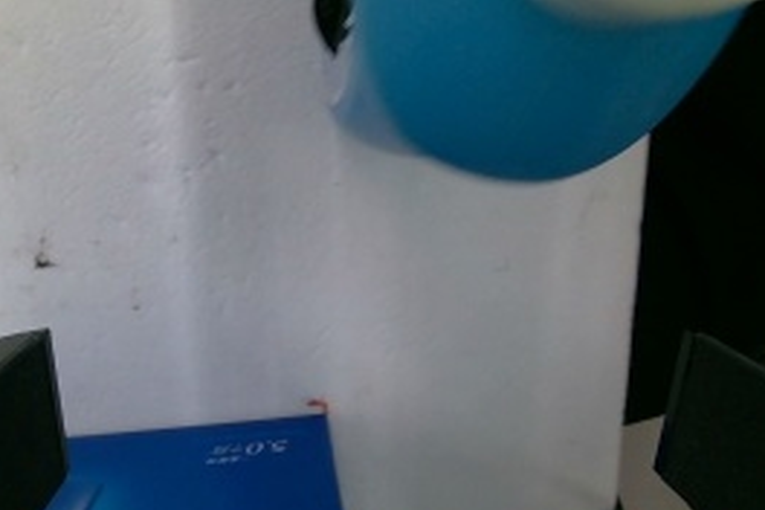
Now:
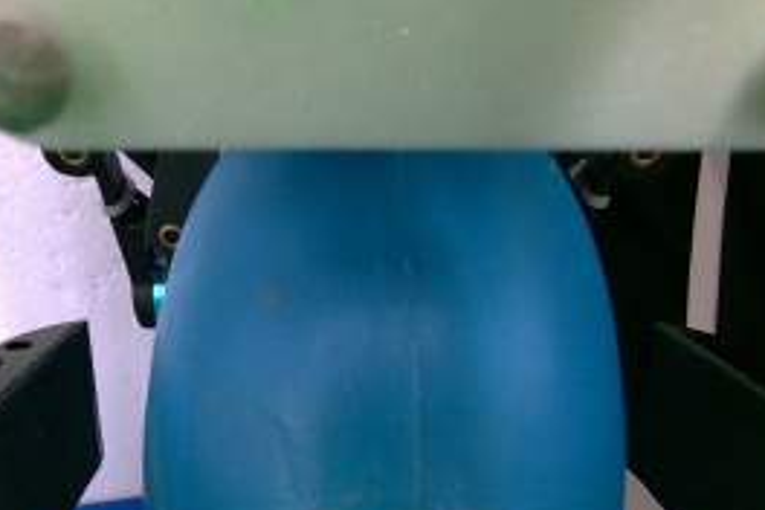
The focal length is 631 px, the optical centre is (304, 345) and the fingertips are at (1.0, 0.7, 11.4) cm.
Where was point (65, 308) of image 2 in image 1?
[151, 204]
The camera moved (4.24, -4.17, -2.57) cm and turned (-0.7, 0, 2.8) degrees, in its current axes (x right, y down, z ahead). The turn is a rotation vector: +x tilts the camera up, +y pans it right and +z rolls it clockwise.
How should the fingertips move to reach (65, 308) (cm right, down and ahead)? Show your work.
Match in image 1: (151, 204)
Lens distortion: small
With the camera's turn undone = (151, 204) rotated by (0.7, 0, -2.8) degrees = (144, 204)
Parallax in y = 204 - 308 = -104 px
Pixels from centre = 204 - 345 = -141 px
Depth = (focal length * move down - pixels from centre * move ahead) / parallax = (631 * (-4.17) - (-141) * (-2.57)) / (-104) = (-2631.27 - 362.37) / (-104) = -2993.64 / (-104) = 28.8 cm
Right of the camera = (x - centre x) * depth / focal length = (65 - 304) * 28.8 / 631 = -10.9 cm
Down from the camera = (y - centre y) * depth / focal length = (308 - 345) * 28.8 / 631 = -1.7 cm
Offset = (right, down, depth) - fingertips = (-10.9, -1.7, 28.8) - (1.0, 0.7, 11.4) = (-11.9, -2.4, 17.4) cm
If I closed now, would that point be between the fingertips? no
